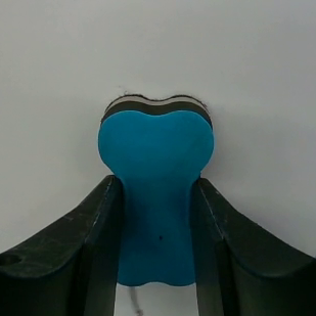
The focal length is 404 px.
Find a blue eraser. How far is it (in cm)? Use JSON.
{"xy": [157, 155], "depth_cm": 13.6}
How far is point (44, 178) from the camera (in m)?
0.161
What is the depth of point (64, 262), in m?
0.068
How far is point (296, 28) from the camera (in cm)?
13.4
